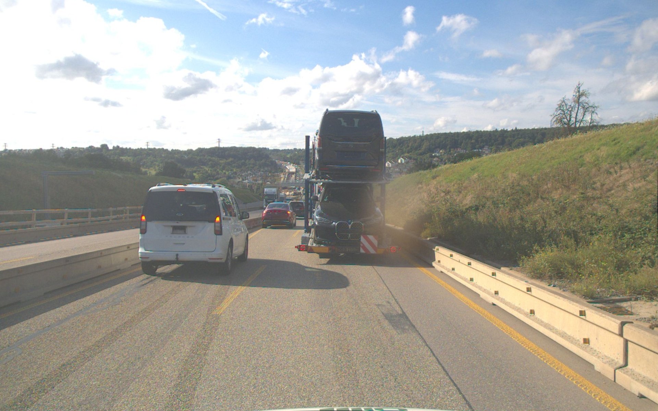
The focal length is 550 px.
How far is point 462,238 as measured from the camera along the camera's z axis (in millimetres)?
17412

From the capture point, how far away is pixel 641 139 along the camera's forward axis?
28.3 m

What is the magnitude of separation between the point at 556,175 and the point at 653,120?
22.9 ft

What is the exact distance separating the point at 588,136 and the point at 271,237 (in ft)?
79.0

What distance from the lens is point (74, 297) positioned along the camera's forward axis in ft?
28.9

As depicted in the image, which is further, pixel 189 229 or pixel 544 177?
pixel 544 177

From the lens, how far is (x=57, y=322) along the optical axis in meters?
6.97

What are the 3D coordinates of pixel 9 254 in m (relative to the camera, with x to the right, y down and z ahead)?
(-9.36, 1.43, 15.95)

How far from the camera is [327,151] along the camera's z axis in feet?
46.9

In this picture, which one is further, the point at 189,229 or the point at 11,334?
the point at 189,229

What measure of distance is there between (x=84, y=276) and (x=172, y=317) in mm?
3808

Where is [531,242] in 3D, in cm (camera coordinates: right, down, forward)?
(485, 95, 1365)

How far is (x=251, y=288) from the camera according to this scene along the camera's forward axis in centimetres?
985

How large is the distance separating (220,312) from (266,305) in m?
0.73

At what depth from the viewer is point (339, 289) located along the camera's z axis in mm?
9797

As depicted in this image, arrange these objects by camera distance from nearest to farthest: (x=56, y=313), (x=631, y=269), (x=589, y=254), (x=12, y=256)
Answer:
(x=56, y=313)
(x=631, y=269)
(x=589, y=254)
(x=12, y=256)

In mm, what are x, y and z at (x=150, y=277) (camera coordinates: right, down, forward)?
(-3693, 1442, 11103)

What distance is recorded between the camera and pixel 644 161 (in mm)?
24527

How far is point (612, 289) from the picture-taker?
8958 mm

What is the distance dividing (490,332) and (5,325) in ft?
19.2

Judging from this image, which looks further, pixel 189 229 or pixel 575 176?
pixel 575 176

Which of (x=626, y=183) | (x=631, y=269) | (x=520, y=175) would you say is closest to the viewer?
(x=631, y=269)

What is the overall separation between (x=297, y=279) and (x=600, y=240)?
5998mm
